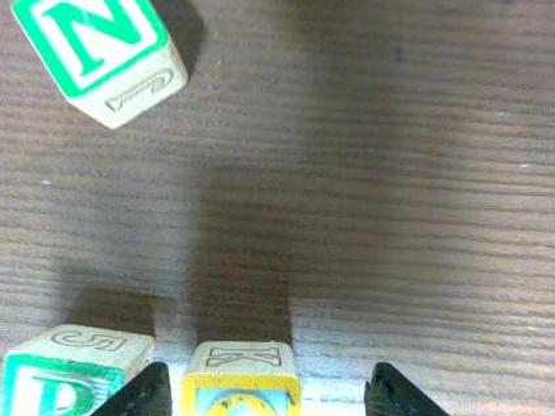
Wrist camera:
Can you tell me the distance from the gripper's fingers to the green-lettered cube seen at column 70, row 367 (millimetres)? 48 mm
